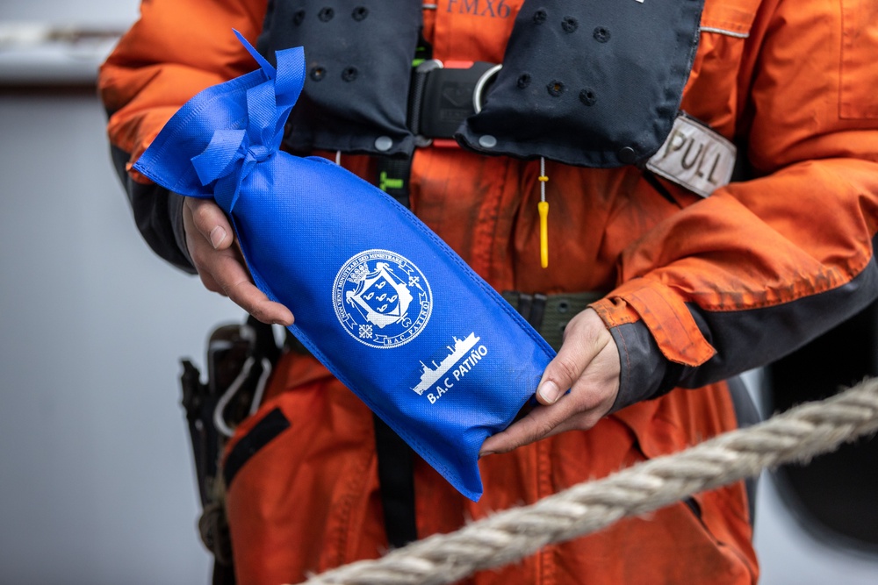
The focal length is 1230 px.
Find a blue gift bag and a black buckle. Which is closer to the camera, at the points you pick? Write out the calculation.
Blue gift bag: pixel (356, 274), depth ≈ 87.8 cm
Black buckle: pixel (445, 97), depth ≈ 98.1 cm
Compare the depths: 87.8 < 98.1
Closer to the camera: blue gift bag
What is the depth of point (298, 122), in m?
1.003
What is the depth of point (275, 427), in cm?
106.2
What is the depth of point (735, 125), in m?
1.016
